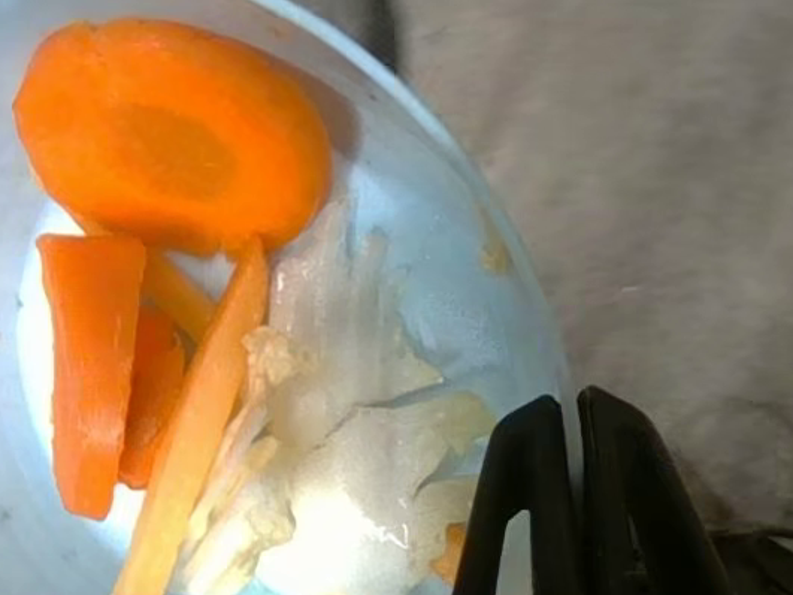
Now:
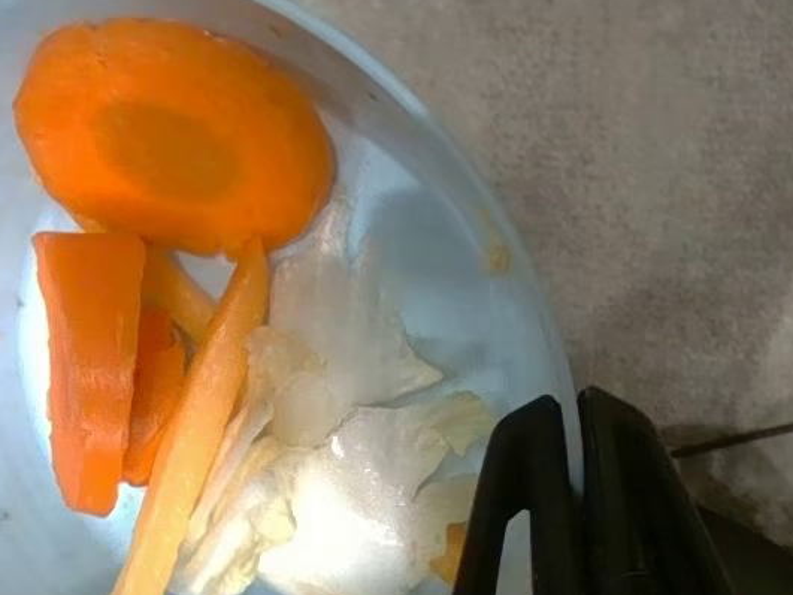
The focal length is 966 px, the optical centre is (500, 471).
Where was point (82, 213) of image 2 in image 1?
moved
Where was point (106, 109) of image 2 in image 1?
moved
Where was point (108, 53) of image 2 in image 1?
moved
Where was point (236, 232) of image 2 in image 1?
moved
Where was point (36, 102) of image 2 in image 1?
moved
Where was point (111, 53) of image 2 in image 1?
moved
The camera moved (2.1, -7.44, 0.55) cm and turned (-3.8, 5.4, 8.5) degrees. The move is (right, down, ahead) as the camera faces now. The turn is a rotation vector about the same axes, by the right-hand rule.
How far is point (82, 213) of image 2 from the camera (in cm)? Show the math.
In image 1: it moved, so can't triangulate
Depth by eye: about 13.5 cm
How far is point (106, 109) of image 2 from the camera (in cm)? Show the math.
In image 1: it moved, so can't triangulate
Depth by eye: about 12.3 cm
